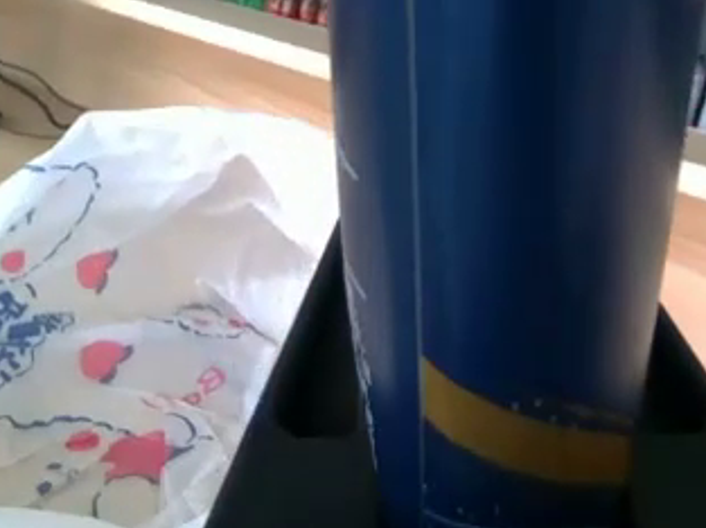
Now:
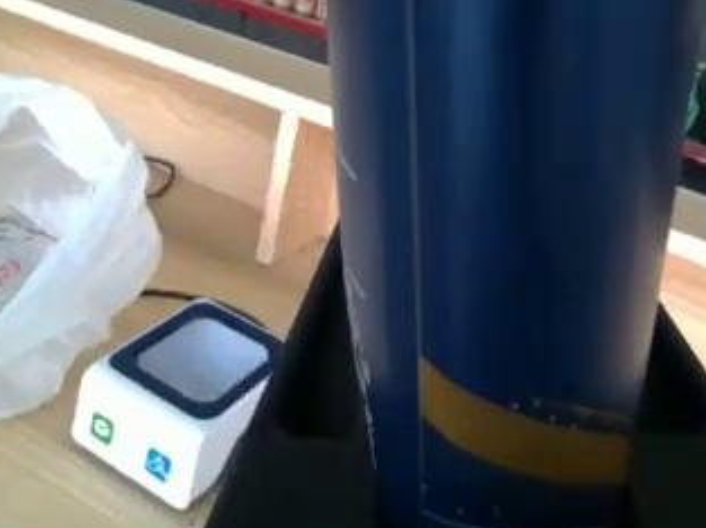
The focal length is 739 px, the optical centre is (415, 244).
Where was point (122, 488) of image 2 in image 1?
out of view
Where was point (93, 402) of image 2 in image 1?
out of view
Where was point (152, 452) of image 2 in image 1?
out of view
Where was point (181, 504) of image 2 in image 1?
out of view
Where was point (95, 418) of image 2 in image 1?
out of view
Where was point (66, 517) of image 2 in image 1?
out of view
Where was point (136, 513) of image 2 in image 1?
out of view
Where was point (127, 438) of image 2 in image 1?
out of view
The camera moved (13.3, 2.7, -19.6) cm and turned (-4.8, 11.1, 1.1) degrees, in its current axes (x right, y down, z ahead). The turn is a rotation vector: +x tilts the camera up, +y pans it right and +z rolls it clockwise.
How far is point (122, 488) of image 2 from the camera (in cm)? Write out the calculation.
In image 1: out of view, so can't triangulate
Estimated depth ~ 44.2 cm
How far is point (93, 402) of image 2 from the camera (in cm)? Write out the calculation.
In image 1: out of view, so can't triangulate
Estimated depth ~ 44.7 cm
